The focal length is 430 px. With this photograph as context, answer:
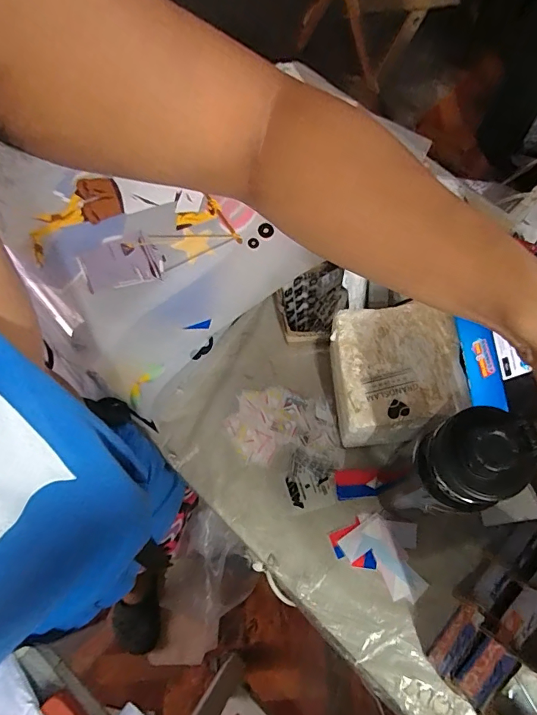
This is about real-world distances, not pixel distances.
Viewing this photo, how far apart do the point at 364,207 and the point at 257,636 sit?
3.723 ft

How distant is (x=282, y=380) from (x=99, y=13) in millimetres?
419

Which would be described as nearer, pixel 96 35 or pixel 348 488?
pixel 96 35

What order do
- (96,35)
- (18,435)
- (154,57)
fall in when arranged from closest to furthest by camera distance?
1. (96,35)
2. (154,57)
3. (18,435)

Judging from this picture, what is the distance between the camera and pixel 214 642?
1.045 meters

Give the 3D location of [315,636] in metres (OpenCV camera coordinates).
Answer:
(0.124, 0.735, 1.032)

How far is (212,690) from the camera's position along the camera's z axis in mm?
870

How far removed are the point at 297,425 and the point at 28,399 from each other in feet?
1.160

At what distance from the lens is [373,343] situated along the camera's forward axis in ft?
1.521

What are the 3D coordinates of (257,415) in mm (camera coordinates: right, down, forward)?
(-12, 80, 563)

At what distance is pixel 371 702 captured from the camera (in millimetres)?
940

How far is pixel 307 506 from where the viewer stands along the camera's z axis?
512 millimetres

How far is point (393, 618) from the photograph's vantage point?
0.446 metres

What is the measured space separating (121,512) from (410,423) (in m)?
0.293

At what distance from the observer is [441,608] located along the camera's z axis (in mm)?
470

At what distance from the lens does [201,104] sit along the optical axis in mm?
253

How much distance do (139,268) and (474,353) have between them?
1.170 ft

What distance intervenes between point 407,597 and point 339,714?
0.782 meters

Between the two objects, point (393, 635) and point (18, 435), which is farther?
point (393, 635)

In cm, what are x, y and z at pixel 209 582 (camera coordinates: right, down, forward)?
(-8.6, 33.6, 61.4)

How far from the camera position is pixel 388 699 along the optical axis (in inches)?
16.83

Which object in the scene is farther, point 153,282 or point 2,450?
point 153,282

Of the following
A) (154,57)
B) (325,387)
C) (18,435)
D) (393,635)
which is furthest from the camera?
(325,387)
